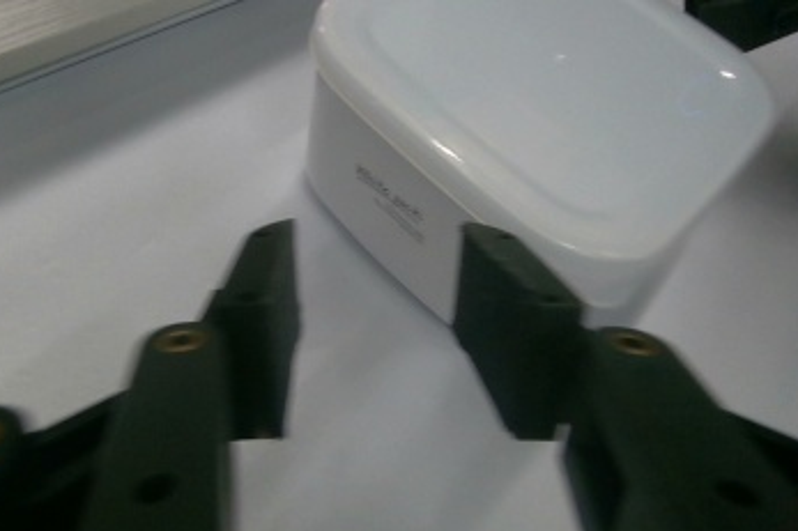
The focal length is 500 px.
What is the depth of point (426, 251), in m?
0.14
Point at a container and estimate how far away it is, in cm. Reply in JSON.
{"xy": [497, 136], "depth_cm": 12.6}
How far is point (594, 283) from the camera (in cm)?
11.1
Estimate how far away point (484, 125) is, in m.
0.13
